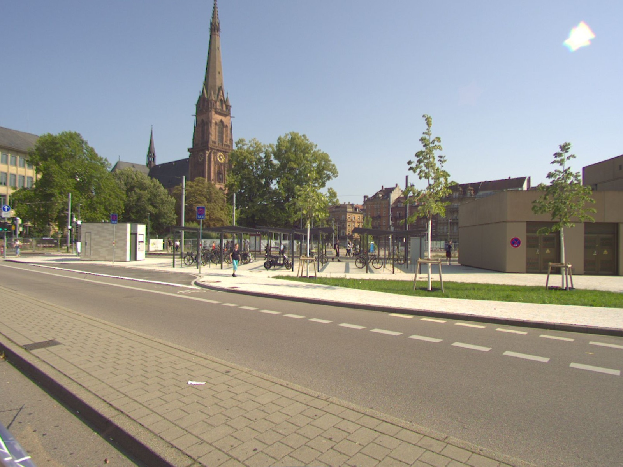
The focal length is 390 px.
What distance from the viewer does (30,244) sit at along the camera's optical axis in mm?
64636

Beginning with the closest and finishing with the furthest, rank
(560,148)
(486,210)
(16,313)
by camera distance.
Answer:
(16,313) → (560,148) → (486,210)

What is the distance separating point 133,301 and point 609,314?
11.2 metres

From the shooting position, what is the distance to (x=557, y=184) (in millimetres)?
15533

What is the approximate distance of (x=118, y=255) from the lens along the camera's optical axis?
93.0ft

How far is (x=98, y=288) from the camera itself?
41.0 feet

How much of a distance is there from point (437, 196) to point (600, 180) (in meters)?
22.4

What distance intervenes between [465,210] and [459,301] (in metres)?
20.3

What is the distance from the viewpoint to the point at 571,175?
1528cm

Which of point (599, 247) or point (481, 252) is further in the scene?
point (481, 252)

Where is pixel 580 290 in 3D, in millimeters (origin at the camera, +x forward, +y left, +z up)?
(15530, -10481, -2154)

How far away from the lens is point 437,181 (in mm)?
13314

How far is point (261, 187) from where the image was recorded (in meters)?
68.5

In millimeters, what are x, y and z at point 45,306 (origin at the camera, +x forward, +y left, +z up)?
(7786, 5450, -1443)

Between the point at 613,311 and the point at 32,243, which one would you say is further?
the point at 32,243

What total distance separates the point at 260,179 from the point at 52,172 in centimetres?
3562

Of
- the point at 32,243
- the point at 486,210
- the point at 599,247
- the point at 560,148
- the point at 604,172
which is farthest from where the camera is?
the point at 32,243

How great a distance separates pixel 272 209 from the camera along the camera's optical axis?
65.6 m

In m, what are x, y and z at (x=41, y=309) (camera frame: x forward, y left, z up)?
(7.39, 5.25, -1.43)

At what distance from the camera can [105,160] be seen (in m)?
71.7

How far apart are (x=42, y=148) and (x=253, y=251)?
51.7 meters

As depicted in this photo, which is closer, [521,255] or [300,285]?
[300,285]

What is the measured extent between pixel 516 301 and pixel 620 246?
1526 cm
